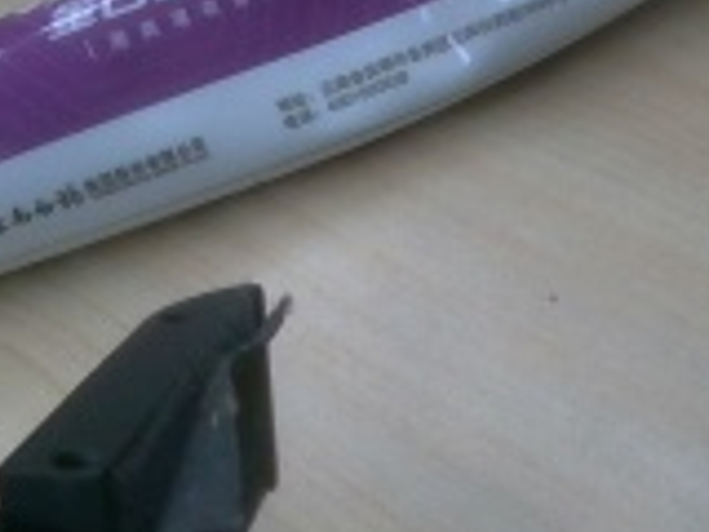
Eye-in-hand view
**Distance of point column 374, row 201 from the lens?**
6.1 in.

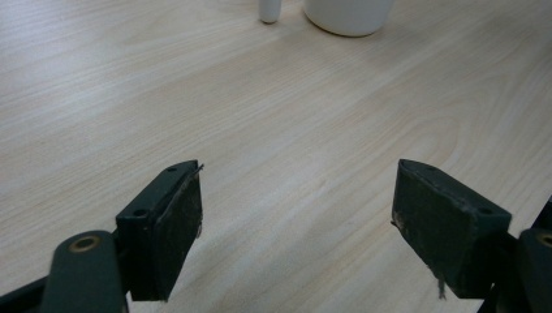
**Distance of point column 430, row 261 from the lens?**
3.1 in.

